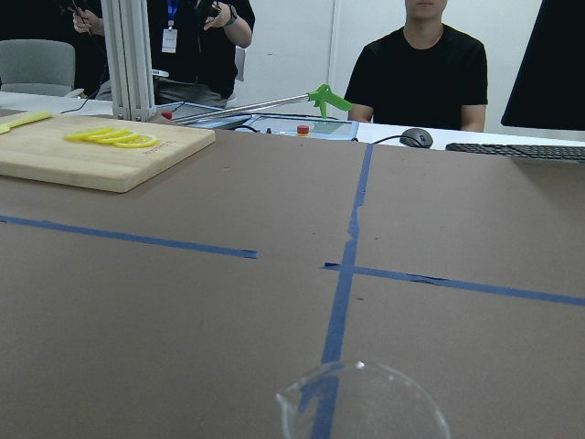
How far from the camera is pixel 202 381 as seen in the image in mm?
216

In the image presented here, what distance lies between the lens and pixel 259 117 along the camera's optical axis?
119.3 centimetres

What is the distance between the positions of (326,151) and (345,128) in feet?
1.685

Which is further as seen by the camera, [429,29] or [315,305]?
[429,29]

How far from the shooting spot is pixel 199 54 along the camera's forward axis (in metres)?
1.635

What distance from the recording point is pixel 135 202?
0.419 meters

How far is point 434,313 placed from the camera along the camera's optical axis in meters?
0.278

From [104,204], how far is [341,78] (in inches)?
89.43

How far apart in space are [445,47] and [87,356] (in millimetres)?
1566

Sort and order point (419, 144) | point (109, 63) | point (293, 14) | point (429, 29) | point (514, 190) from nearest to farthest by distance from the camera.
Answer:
1. point (514, 190)
2. point (109, 63)
3. point (419, 144)
4. point (429, 29)
5. point (293, 14)

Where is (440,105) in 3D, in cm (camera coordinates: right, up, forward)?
(52.6, 40.3, 151.6)

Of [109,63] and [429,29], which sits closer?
[109,63]

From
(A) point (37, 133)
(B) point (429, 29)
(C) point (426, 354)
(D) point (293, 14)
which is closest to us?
(C) point (426, 354)

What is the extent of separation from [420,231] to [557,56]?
45.4 cm

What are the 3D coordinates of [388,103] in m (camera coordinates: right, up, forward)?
(0.347, 0.421, 1.556)

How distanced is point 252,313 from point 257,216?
0.149 meters

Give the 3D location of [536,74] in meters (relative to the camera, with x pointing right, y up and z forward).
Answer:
(0.372, 0.220, 0.647)

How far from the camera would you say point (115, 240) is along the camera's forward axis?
1.143 feet

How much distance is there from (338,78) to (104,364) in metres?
2.464

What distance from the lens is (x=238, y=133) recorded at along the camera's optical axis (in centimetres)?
69.9

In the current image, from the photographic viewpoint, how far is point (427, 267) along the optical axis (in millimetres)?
331

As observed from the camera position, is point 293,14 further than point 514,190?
Yes

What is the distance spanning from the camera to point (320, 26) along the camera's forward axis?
7.847 ft
